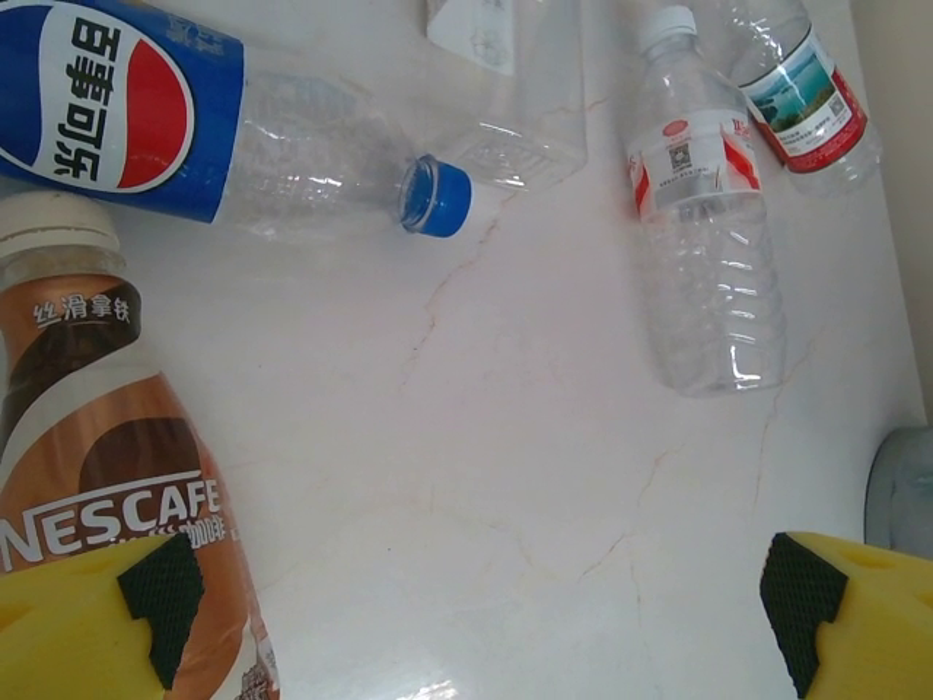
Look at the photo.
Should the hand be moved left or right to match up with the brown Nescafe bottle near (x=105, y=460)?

left

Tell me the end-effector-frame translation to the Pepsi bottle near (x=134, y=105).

0.093 m to the left, then 0.065 m up, then 0.099 m forward

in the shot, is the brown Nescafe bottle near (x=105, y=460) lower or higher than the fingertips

higher

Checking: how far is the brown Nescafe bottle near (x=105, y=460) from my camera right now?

0.141 m

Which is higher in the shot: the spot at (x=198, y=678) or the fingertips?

the fingertips

